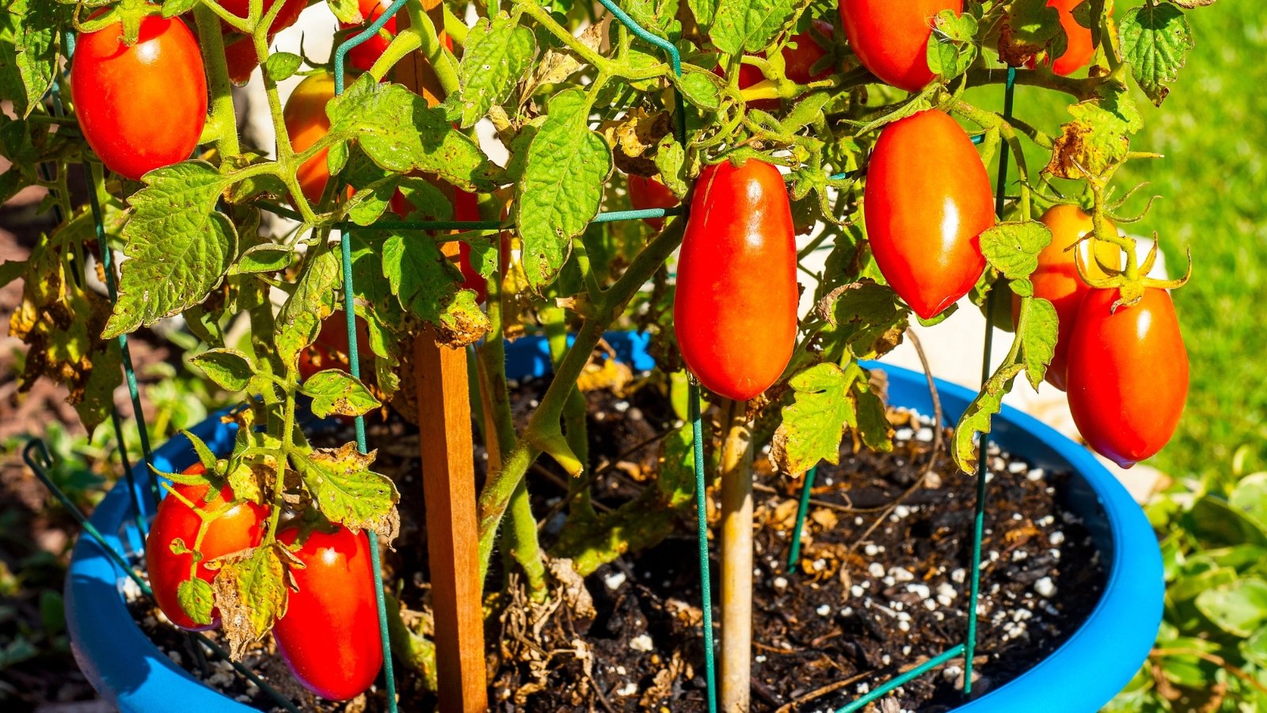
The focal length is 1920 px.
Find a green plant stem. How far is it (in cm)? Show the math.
Location: (563, 386)
Endpoints: (481, 571), (677, 219)
Span in pixels = sqrt((677 - 481)^2 + (571 - 219)^2) = 403 px
True span: about 14.7 cm
Distance = focal length * true span / span in pixels = 1920 * 14.7 / 403 = 70.0 cm
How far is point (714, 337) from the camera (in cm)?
58.4
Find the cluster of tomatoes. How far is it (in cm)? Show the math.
Location: (313, 601)
Endpoints: (158, 508), (382, 652)
Span in pixels = sqrt((382 - 158)^2 + (652 - 508)^2) = 266 px
True span: about 9.2 cm
Distance = focal length * true span / span in pixels = 1920 * 9.2 / 266 = 66.4 cm
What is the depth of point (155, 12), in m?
0.572
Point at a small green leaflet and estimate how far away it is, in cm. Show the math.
Location: (559, 185)
Endpoints: (536, 289), (580, 89)
Span in pixels = sqrt((580 - 536)^2 + (289 - 89)^2) = 205 px
True span: about 6.0 cm
Distance = focal length * true span / span in pixels = 1920 * 6.0 / 205 = 56.2 cm
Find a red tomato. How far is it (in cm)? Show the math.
Location: (736, 280)
Endpoints: (734, 398), (747, 162)
Span in pixels = sqrt((747 - 734)^2 + (398 - 162)^2) = 236 px
True span: about 7.2 cm
Distance = focal length * true span / span in pixels = 1920 * 7.2 / 236 = 58.6 cm
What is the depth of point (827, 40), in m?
0.655
